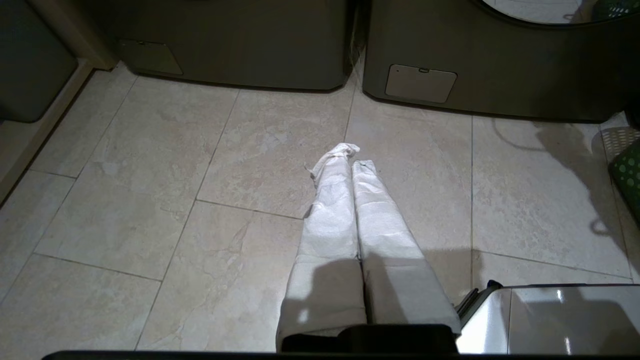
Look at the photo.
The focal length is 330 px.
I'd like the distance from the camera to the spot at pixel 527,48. 70.1 centimeters
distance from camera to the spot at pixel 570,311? 45.1 centimeters
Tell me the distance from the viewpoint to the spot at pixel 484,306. 45.9 centimeters
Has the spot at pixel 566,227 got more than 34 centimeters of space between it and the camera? yes
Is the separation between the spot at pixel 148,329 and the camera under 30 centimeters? no
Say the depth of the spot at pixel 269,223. 81.6 centimeters
